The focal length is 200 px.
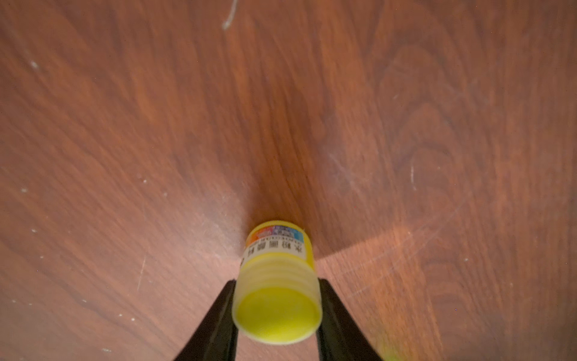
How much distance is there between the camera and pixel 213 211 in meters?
0.094

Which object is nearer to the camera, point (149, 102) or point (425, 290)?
point (149, 102)

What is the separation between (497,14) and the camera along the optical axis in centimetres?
6.2

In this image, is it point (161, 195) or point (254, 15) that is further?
point (161, 195)

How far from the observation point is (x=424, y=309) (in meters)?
0.118

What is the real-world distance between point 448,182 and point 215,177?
0.322 ft

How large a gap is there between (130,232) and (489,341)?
223 mm

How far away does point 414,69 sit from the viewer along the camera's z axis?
0.068 meters

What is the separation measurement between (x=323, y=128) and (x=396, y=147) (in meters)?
0.030

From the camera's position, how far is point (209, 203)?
0.092 m

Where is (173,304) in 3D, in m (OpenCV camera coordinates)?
(-0.065, 0.072, 0.123)

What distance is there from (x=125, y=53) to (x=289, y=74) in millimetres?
56

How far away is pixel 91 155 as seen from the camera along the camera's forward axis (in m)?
0.085

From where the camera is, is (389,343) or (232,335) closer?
(232,335)

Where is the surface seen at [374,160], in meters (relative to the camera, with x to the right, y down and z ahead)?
(0.038, -0.007, 0.081)

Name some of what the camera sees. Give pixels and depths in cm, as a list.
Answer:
- yellow paint can (277, 291): 6.8 cm

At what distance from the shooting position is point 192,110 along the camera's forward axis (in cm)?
7.5

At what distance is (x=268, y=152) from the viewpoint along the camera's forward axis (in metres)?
0.080
